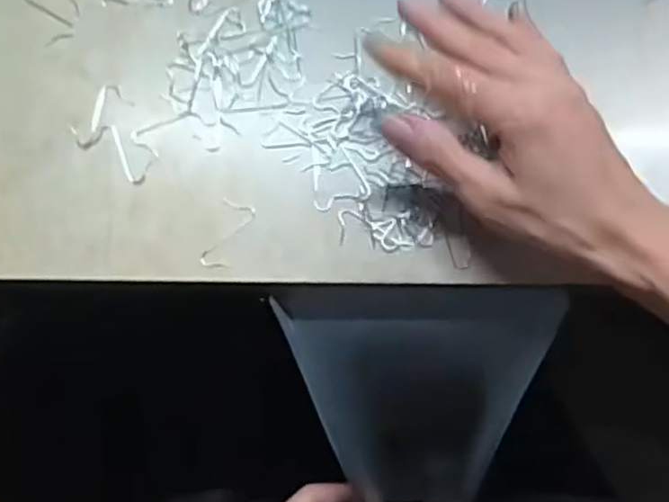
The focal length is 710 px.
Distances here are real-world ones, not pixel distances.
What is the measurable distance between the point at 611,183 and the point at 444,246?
85mm

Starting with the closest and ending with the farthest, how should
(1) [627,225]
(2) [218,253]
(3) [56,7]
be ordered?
1. (1) [627,225]
2. (2) [218,253]
3. (3) [56,7]

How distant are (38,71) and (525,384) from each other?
30.3 centimetres

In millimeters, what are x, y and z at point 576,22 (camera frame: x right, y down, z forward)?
(128, -120, 376)

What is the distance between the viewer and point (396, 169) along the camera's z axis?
0.358 meters

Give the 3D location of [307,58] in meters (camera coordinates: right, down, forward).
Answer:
(-0.014, -0.100, 0.376)

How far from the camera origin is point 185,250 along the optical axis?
347 mm

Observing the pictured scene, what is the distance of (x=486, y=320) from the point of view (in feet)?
1.184

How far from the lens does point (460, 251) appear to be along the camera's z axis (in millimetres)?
346

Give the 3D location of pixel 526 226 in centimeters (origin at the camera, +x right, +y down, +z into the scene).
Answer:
(8.2, -1.1, 30.2)

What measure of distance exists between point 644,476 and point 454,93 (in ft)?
2.916

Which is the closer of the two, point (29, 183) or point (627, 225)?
point (627, 225)

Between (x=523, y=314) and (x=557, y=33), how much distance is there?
0.489ft

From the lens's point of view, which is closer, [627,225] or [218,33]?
[627,225]

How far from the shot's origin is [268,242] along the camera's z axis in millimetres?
349

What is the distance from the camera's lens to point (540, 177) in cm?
29.5

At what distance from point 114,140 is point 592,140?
0.756ft

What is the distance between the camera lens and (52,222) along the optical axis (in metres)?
0.354

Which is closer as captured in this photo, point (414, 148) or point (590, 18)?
point (414, 148)

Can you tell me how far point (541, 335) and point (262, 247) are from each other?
14.8 centimetres

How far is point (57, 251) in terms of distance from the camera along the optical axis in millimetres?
349

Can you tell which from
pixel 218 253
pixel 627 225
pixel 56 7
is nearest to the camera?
pixel 627 225

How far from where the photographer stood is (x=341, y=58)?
376 mm
